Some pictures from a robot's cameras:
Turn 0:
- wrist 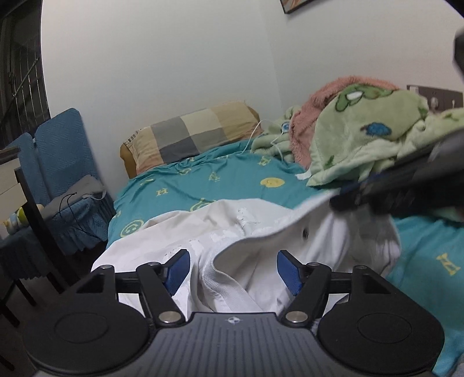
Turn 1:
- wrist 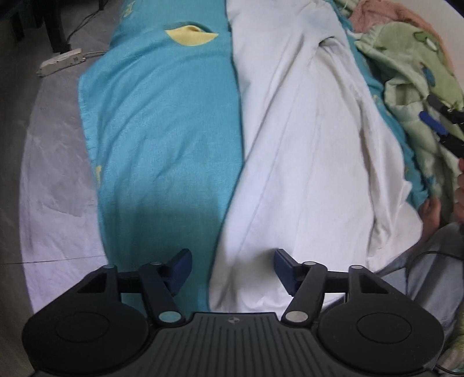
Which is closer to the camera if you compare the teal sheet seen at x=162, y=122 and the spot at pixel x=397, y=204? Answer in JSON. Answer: {"answer": "teal sheet seen at x=162, y=122"}
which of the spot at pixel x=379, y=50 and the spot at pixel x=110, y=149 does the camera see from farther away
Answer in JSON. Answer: {"answer": "spot at pixel x=379, y=50"}
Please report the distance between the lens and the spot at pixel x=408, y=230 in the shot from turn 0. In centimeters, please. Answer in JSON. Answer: {"answer_cm": 28.4}
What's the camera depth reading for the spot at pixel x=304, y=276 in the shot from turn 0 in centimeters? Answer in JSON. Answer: {"answer_cm": 9.5}
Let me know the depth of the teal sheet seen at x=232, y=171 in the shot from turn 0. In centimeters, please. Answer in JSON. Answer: {"answer_cm": 71.8}
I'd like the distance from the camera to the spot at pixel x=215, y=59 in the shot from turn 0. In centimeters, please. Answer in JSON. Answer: {"answer_cm": 116.5}
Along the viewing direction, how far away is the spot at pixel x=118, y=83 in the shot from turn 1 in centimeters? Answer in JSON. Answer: {"answer_cm": 18.7}
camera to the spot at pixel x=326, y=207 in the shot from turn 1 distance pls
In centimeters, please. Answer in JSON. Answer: {"answer_cm": 22.9}
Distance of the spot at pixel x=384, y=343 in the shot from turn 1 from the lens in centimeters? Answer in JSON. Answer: {"answer_cm": 4.0}
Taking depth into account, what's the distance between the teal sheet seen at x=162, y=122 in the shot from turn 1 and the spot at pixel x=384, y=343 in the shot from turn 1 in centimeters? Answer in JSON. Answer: {"answer_cm": 21.2}
